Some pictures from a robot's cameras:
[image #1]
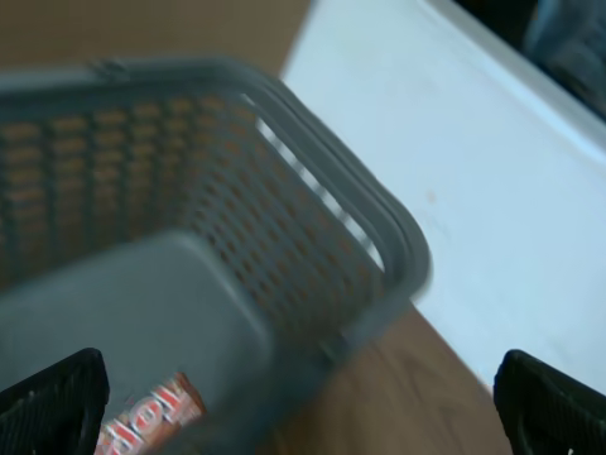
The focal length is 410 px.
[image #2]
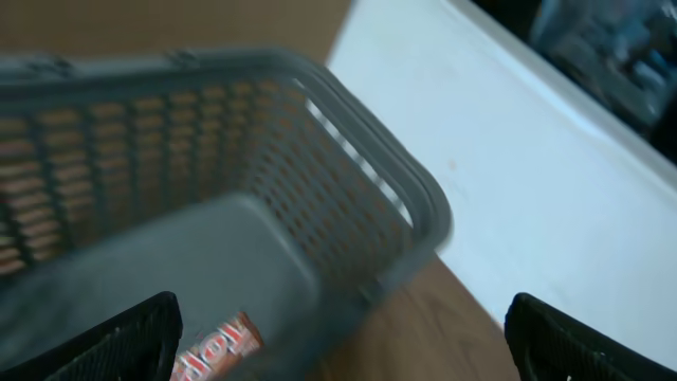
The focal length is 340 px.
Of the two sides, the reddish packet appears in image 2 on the left.
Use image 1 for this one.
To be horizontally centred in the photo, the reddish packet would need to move right.
